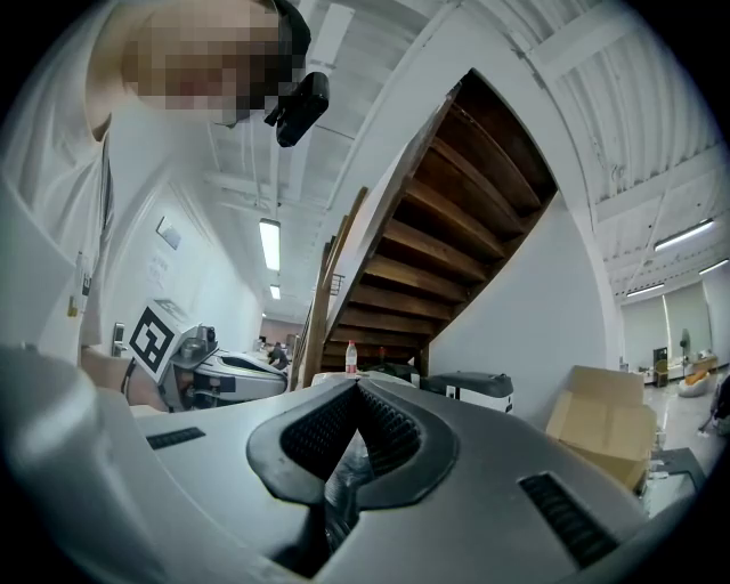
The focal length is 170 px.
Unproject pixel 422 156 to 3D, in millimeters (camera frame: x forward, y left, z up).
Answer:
(688, -285, 663)

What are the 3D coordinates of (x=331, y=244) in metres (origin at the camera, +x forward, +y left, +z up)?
(1.741, 0.344, 0.498)

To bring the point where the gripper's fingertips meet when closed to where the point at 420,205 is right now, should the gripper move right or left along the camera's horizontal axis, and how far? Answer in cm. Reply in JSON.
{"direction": "right", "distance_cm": 33.1}

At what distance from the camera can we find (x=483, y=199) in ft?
3.011

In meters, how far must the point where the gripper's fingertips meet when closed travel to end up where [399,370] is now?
1.706

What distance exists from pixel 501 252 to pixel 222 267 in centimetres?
294.2

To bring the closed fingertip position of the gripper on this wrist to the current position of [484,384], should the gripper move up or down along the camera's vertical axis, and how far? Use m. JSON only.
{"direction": "down", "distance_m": 0.570}

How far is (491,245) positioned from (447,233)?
0.416 meters

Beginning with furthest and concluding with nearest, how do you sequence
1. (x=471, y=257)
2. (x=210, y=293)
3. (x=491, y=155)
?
(x=210, y=293), (x=471, y=257), (x=491, y=155)

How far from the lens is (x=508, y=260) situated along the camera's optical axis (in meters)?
1.252

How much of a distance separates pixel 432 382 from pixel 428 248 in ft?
3.419

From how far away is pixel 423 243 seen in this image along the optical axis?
1098 millimetres

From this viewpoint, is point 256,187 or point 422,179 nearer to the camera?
point 422,179

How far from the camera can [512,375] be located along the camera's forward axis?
107.5 centimetres

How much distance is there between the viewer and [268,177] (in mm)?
1029

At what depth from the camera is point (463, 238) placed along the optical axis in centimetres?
113.7

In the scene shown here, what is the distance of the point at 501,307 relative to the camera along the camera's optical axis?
128.6cm

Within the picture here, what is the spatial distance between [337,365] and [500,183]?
2.235 m

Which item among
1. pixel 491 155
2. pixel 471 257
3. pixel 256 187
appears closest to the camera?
pixel 491 155

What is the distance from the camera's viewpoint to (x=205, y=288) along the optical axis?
145.1cm

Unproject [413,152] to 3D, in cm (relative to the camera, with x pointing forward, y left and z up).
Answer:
(69.9, -24.5, 69.8)

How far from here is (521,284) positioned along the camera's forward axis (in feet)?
3.769

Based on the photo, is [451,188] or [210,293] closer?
[451,188]

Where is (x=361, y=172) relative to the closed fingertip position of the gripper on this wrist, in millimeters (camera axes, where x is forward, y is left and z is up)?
(880, 14, 831)

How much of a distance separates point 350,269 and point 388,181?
2.045 ft

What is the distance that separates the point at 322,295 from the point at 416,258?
37.28 inches
